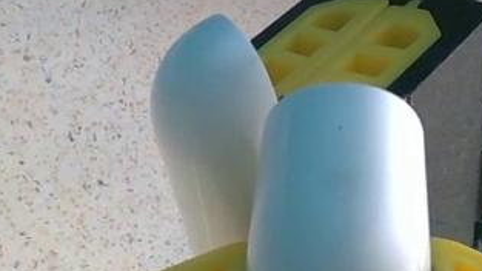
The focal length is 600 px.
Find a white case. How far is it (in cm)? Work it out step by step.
Location: (334, 213)
Edge pixels: (248, 237), (430, 237)
Apparent size = 430 - 248 = 182 px
Physical size ~ 2.0 cm
Depth = focal length * physical size / apparent size = 600 * 2.0 / 182 = 6.6 cm
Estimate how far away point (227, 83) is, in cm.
8.5
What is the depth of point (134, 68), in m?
0.412
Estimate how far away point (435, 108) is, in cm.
12.2
